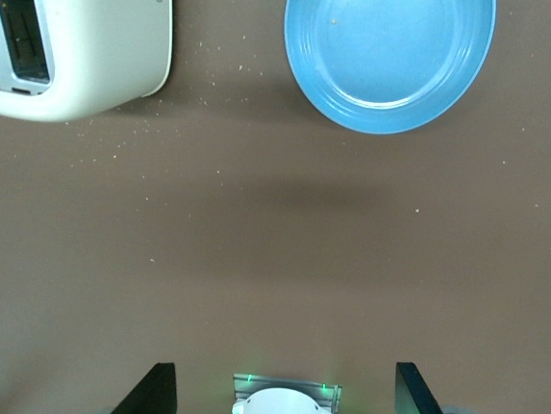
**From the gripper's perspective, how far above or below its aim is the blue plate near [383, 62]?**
21.6 cm up

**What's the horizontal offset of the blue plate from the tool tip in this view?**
8.4 cm right

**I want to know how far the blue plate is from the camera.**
~38.4 cm

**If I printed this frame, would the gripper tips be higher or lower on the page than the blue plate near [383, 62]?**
lower

